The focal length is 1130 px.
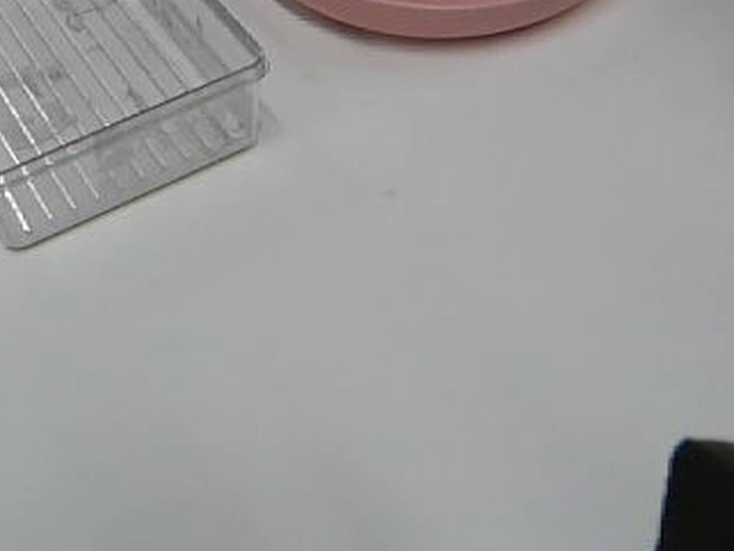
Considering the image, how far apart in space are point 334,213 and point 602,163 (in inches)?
4.55

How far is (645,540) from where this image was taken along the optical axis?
0.388 metres

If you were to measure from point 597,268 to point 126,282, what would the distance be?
0.186 m

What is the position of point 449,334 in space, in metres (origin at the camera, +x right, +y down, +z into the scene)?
(0.031, 0.022, 0.436)

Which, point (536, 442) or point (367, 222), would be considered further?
point (367, 222)

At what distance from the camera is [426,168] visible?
490 millimetres

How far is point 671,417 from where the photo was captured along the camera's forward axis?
0.417 meters

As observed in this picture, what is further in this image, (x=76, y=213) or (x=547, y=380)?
(x=76, y=213)

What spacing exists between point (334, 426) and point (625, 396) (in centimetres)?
10.4

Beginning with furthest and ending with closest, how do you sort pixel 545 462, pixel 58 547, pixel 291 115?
pixel 291 115 > pixel 545 462 > pixel 58 547

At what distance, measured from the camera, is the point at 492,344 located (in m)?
0.434

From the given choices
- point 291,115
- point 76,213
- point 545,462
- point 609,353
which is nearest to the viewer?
point 545,462

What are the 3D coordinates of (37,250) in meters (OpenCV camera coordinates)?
(-0.136, -0.010, 0.456)

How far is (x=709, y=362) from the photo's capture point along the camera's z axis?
432mm

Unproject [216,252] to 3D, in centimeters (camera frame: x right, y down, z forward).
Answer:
(-6.1, -0.9, 45.8)

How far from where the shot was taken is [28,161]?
1.388ft

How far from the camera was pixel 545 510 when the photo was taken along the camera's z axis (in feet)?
1.287

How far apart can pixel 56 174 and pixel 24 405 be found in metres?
0.094

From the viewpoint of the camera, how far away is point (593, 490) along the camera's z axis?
1.306 ft

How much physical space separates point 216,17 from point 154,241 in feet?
0.344

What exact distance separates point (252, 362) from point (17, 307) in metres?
0.099

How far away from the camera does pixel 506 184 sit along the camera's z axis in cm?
48.5
